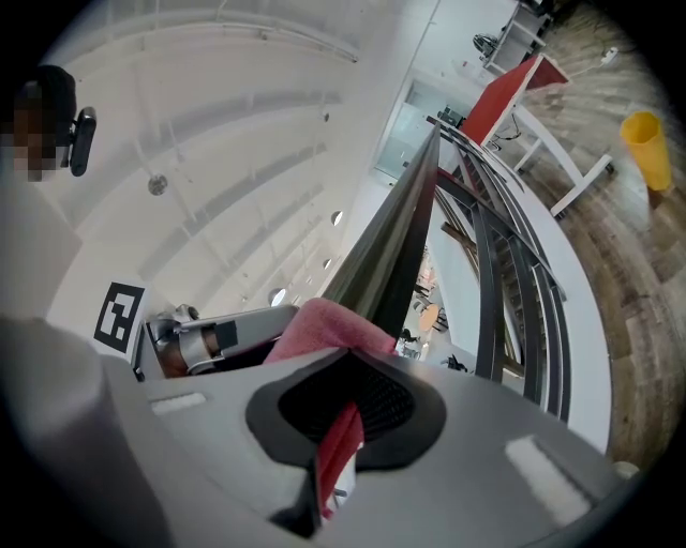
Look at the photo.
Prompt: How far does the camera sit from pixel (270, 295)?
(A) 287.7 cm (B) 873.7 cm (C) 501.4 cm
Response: A

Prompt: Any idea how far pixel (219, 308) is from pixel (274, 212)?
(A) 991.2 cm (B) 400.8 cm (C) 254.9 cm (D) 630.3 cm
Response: C

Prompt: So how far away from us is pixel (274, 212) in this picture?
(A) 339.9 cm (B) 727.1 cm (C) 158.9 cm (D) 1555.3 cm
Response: A

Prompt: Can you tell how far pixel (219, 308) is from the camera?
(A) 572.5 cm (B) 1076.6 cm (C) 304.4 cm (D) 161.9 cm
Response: C

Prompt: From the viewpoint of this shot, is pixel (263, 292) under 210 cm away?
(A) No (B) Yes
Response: A

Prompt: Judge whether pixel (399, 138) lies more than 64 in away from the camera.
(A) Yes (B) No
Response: A

